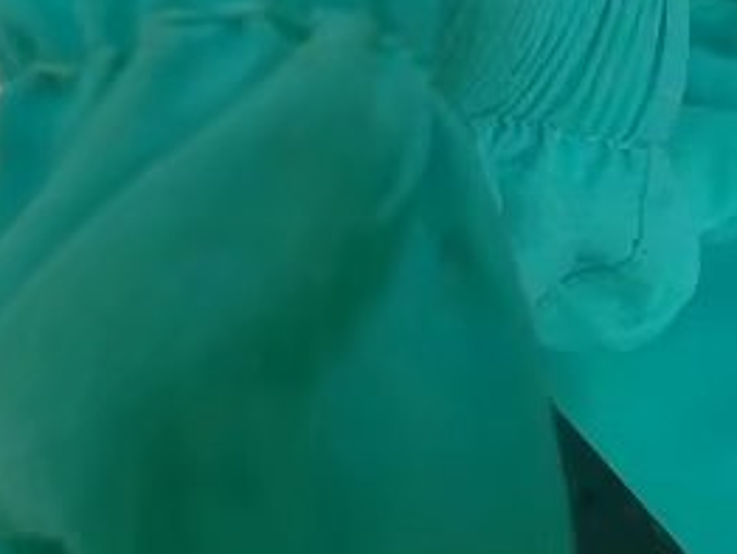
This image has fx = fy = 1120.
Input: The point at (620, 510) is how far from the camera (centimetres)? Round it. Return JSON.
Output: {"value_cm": 7}
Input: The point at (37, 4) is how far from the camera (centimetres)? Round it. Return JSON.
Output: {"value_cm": 7}
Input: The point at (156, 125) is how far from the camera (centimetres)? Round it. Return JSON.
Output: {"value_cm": 6}
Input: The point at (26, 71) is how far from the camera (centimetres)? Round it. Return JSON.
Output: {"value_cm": 7}
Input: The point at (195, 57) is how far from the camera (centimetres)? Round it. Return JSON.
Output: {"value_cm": 6}
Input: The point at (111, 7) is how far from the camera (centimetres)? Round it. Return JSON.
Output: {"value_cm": 6}
